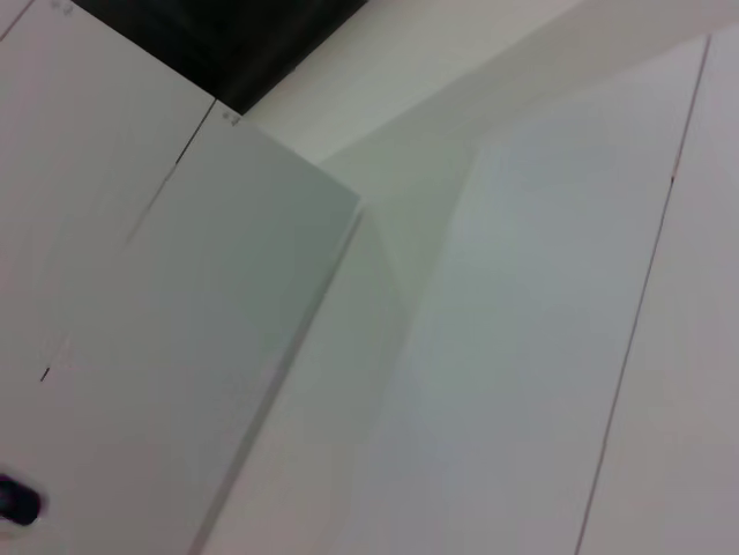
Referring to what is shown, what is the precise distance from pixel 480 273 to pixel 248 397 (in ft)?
1.825

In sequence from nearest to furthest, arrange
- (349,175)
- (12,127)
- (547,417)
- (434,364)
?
1. (547,417)
2. (434,364)
3. (12,127)
4. (349,175)

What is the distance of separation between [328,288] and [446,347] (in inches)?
19.29

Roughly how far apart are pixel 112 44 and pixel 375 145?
0.564 metres

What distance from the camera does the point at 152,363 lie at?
1226 millimetres

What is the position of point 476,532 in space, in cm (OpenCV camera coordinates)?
(10.2, 25.9, 72.2)

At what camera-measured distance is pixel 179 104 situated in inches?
51.36

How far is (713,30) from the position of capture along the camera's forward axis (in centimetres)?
85.5

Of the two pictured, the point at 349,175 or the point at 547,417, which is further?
the point at 349,175

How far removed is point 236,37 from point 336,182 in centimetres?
197.6

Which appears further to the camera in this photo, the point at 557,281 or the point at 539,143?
the point at 539,143

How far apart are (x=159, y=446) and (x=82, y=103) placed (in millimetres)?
609

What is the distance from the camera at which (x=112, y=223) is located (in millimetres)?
1224

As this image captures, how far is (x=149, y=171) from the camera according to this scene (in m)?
1.265

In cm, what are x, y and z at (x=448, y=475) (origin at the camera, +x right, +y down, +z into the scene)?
(8.1, 22.2, 79.6)

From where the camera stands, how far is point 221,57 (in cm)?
323.6

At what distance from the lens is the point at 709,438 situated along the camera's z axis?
0.584 meters

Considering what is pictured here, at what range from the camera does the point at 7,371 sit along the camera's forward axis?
3.683 feet

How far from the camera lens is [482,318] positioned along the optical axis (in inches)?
35.53

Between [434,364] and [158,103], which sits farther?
[158,103]

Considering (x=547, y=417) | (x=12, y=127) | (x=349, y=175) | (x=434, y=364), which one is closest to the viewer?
(x=547, y=417)

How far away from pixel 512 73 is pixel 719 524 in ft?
2.827

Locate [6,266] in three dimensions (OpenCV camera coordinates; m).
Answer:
(-0.599, -0.022, 1.140)
